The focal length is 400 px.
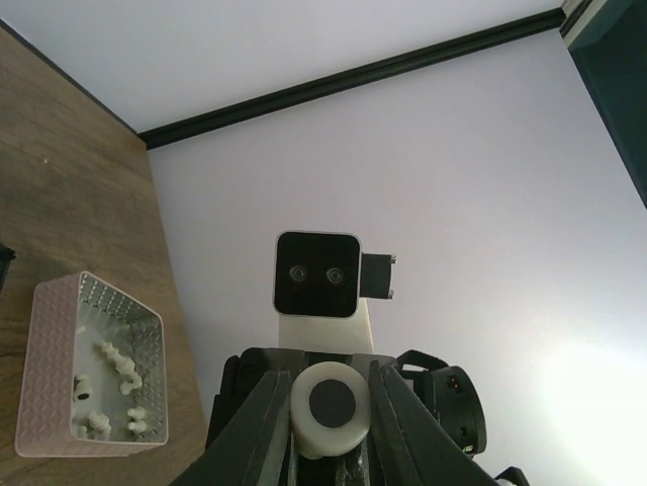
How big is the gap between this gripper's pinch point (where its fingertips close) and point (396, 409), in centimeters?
2.9

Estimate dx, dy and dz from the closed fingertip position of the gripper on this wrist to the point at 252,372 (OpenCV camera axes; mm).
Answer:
(-35, 23, 86)

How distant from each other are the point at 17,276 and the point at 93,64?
0.41 m

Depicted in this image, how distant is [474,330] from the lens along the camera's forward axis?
2.513ft

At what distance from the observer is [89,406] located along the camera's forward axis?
17.02 inches

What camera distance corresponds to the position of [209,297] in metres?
0.80

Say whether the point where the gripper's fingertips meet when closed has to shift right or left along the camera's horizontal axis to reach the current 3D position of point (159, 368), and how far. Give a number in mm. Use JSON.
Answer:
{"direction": "left", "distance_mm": 226}

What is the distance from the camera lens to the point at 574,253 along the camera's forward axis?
78.3cm

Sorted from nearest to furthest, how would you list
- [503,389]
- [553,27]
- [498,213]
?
[503,389], [498,213], [553,27]

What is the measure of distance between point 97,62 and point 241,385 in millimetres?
660

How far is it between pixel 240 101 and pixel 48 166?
44.6 cm

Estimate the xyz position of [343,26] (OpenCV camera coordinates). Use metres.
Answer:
(0.029, -0.402, 0.722)

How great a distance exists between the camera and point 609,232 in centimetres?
78.7

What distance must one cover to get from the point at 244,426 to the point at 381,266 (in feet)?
0.50

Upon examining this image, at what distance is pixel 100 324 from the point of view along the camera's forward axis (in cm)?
49.5

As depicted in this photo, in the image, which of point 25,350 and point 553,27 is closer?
point 25,350

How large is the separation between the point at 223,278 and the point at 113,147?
313 mm

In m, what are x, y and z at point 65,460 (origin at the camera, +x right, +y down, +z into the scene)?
(-0.258, 0.210, 0.385)

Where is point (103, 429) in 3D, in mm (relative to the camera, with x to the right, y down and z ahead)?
(-248, 203, 434)

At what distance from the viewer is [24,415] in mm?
348

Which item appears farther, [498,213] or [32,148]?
[498,213]

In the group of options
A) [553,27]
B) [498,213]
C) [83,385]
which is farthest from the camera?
[553,27]

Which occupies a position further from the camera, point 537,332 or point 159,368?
point 537,332

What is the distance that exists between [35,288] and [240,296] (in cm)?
41.6

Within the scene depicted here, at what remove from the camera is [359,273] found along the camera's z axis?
197 millimetres

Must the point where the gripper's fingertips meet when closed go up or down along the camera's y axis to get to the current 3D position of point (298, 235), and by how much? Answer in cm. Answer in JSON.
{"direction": "up", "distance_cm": 4.0}

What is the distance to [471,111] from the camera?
0.85 meters
